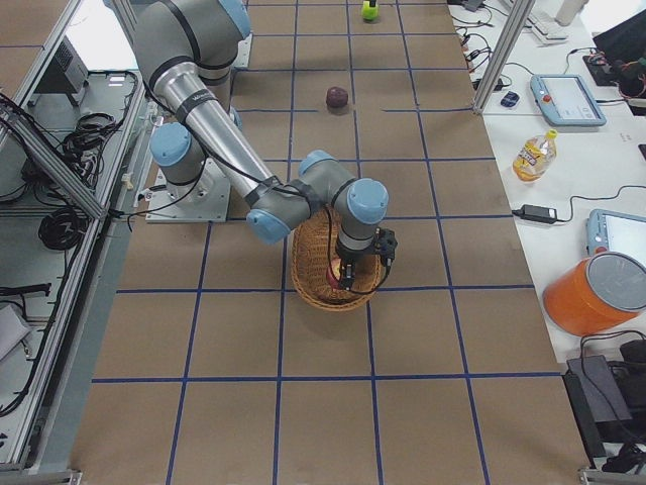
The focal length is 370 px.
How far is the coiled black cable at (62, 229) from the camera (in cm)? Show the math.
Physical size ≈ 24.5 cm
Endpoints: (38, 229), (86, 229)
Size in pixels = 86 - 38 = 48 px
Depth = focal length * physical size / size in pixels = 370 * 24.5 / 48 = 188.9 cm
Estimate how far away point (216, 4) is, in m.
0.685
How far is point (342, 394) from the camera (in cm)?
92.5
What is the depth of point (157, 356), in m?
0.974
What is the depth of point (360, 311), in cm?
102.8
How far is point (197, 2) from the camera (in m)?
0.671
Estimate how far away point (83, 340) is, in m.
1.806
